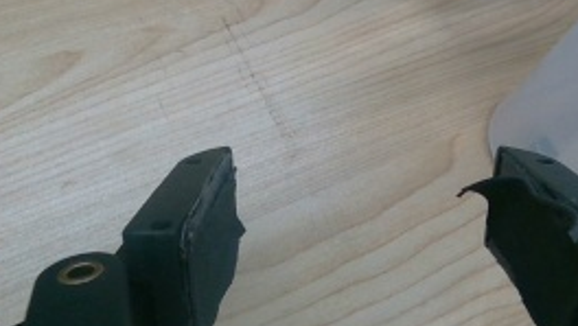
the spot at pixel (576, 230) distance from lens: 7.5 cm
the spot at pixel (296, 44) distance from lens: 21.9 cm
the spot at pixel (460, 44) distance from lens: 22.9 cm
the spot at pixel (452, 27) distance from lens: 23.2 cm
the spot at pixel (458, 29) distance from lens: 23.2 cm
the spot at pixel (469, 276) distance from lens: 18.4 cm
